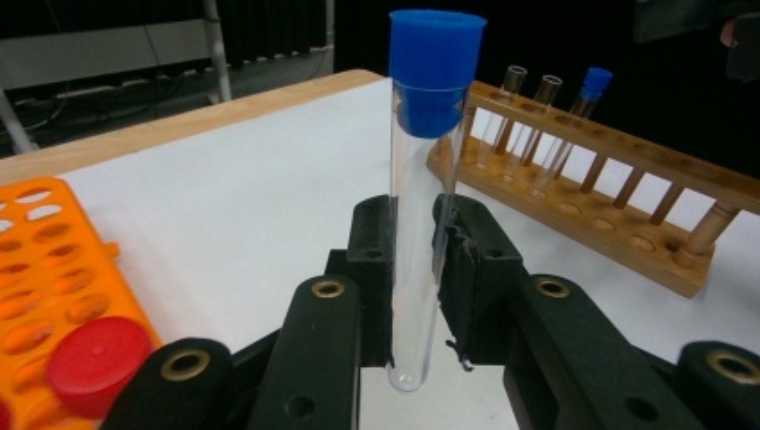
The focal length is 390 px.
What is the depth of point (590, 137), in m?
0.287
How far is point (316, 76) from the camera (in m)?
2.236
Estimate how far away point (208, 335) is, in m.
0.228
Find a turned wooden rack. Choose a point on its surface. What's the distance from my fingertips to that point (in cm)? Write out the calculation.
Where the fingertips would meet: pixel (413, 241), depth ≈ 11.4 cm
Turned wooden rack: pixel (665, 251), depth ≈ 30.5 cm
Ahead = object depth - fingertip depth = 30.5 - 11.4 = 19.1 cm
Right of the fingertips ≈ 21.6 cm
Down from the fingertips ≈ 2.1 cm
Straight-line distance = √(ahead² + right² + down²) = √(19.1² + 21.6² + 2.1²) = 28.9 cm
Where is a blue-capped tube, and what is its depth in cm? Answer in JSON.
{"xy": [436, 36], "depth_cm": 5.5}
